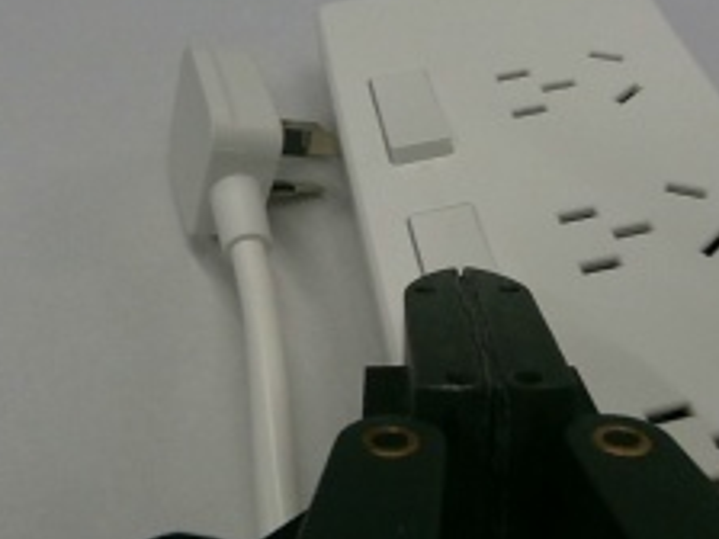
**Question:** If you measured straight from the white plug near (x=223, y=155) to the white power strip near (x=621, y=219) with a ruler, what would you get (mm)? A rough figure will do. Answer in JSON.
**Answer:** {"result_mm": 84}

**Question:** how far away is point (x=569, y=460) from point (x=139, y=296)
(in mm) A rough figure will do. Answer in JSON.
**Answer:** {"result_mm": 124}

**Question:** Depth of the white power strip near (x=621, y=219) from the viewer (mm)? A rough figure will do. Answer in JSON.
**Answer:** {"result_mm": 136}

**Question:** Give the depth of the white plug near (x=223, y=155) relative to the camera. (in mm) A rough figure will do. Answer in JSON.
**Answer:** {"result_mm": 152}

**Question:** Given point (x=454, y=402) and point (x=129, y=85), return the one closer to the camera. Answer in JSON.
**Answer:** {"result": "point (x=454, y=402)"}

